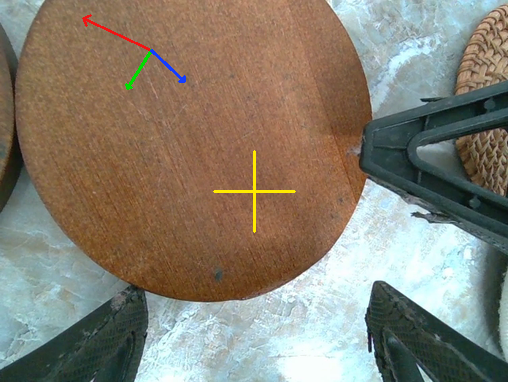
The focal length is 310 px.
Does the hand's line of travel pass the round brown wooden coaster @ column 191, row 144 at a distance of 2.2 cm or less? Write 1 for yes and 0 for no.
0
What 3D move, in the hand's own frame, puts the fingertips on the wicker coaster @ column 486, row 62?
10.7 cm to the right, 6.1 cm up and 8.6 cm forward.
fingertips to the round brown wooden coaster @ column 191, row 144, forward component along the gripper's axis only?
1.7 cm.
